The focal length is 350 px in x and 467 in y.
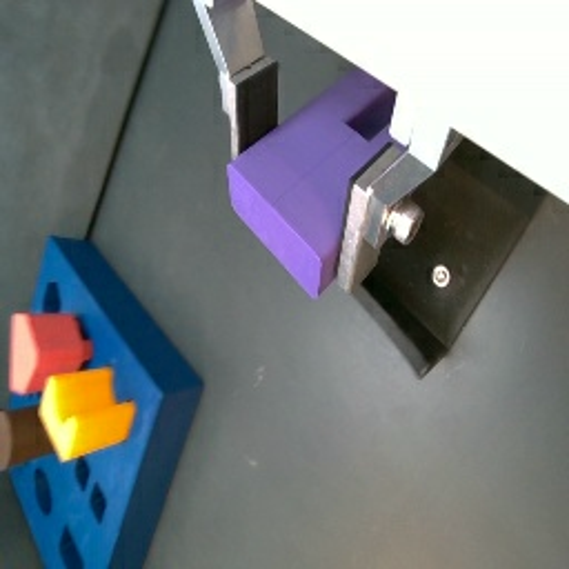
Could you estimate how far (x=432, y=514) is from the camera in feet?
0.713

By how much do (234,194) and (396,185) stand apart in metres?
0.075

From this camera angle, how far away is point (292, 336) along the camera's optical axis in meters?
0.275

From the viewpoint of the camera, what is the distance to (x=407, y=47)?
0.071 meters

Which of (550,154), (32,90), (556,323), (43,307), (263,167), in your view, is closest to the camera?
(550,154)

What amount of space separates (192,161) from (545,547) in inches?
13.34

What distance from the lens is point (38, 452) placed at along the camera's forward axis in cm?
33.8

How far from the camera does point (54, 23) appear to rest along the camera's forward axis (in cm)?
35.1

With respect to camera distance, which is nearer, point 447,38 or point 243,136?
point 447,38

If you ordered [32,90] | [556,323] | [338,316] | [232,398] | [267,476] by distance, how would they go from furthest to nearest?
[32,90] → [232,398] → [267,476] → [338,316] → [556,323]

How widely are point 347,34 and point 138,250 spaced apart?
0.345 metres

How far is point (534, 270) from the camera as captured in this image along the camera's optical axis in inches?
7.60

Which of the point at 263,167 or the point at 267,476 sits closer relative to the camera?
the point at 263,167

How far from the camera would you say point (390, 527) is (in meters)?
0.231

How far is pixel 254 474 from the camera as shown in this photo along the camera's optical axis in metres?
0.291

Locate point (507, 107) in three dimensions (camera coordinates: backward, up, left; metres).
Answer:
(-0.062, 0.024, -0.041)

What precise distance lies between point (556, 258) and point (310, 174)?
0.148m

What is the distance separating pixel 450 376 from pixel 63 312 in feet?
1.210

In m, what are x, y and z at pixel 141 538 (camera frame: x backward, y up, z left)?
(-0.340, -0.187, 0.135)

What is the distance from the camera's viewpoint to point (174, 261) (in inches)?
13.77

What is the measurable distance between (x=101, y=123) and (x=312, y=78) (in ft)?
0.838

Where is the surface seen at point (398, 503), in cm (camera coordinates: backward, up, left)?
(-22.8, -10.7, -8.0)

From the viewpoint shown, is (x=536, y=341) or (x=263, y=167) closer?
(x=263, y=167)
